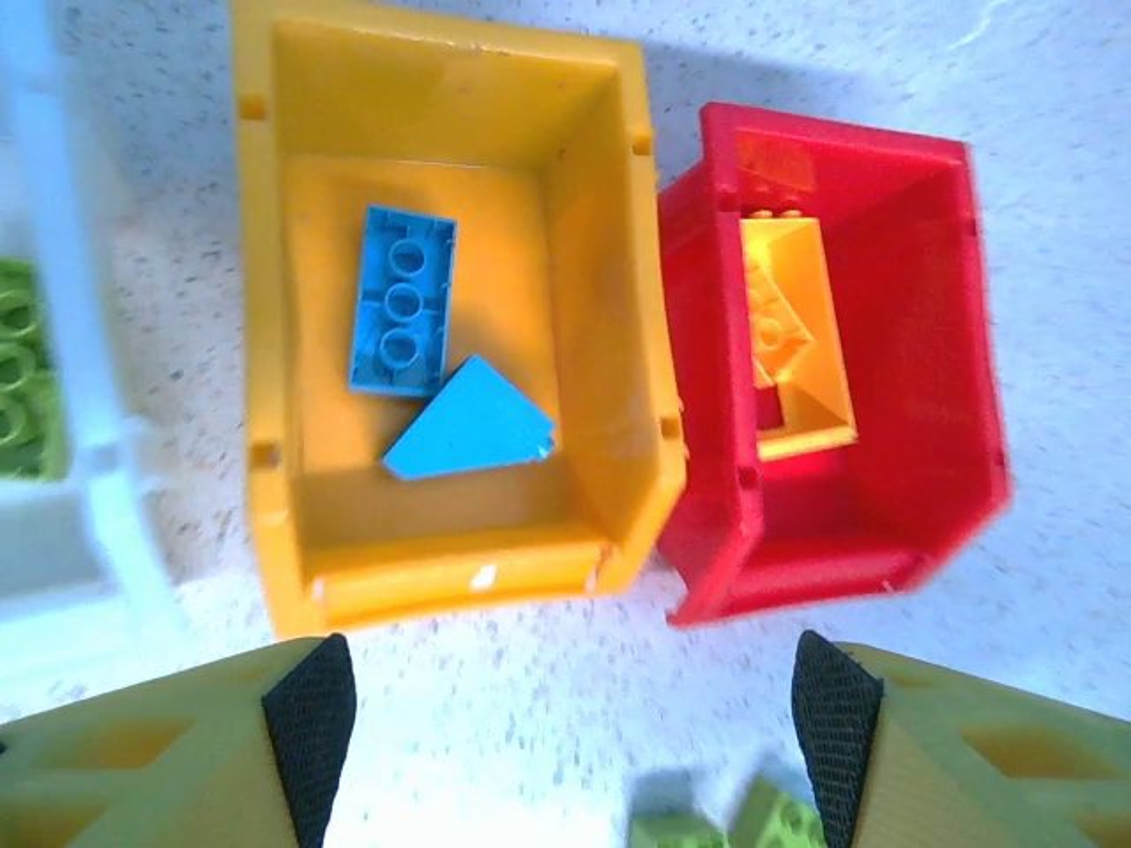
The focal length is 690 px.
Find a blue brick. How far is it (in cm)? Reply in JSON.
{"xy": [398, 357], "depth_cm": 23.5}
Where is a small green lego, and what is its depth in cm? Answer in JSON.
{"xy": [774, 820], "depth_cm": 27.5}
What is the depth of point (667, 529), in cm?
26.7
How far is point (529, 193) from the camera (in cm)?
27.8
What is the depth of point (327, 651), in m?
0.087
